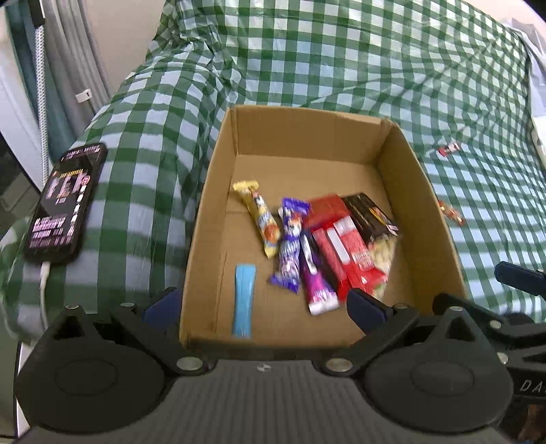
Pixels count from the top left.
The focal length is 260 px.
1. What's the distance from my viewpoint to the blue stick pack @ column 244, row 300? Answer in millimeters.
289 mm
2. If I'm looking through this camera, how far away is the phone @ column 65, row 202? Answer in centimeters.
19.6 cm
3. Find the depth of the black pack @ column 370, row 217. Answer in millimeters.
320 mm
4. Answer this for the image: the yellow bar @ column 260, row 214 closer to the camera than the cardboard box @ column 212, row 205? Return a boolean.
false
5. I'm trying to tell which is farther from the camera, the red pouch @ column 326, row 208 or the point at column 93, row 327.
the red pouch @ column 326, row 208
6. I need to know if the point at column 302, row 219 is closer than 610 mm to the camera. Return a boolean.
true
